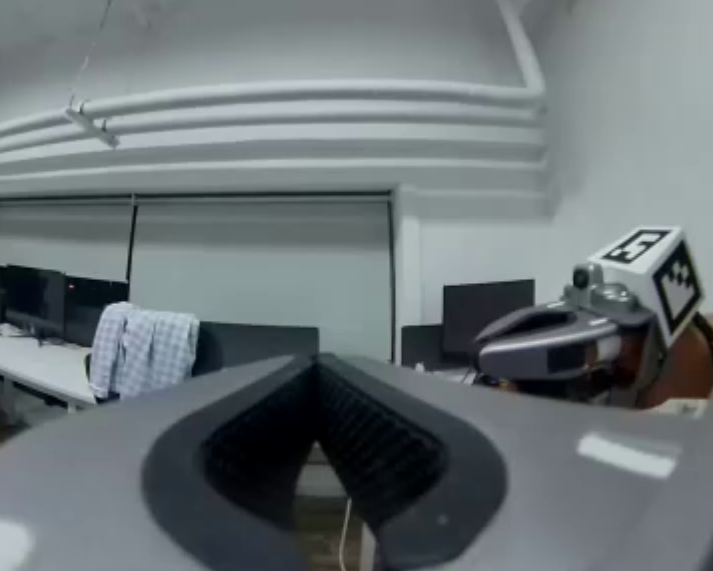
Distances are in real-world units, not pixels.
Input: Please determine how far apart the spot at pixel (250, 78) and the spot at pixel (362, 240) are. Tell me briefly.
Output: It's about 4.1 ft.
Input: dist the spot at pixel (464, 120) to the spot at pixel (562, 270)? Tell me briefly.
Output: About 3.7 ft apart.
Input: Which sits in front relative to the camera, the spot at pixel (84, 132) or the spot at pixel (562, 270)? Tell me briefly.
Output: The spot at pixel (84, 132), by the look of it.
Input: What's the difference between how far the spot at pixel (294, 166) is and how far the spot at pixel (464, 120) is from the camera? Tell me briefly.
Output: Roughly 0.9 ft.
Input: From the camera, how far is the spot at pixel (250, 78)? Tell me briefly.
Output: Looks like 4.9 ft.
Input: Can you measure the spot at pixel (84, 132) to the spot at pixel (54, 56)? Tell me briefly.
Output: Roughly 4.8 ft.
Input: I want to know how far the spot at pixel (362, 240) is from the camera. Tell me briefly.
Output: Its depth is about 6.2 ft.
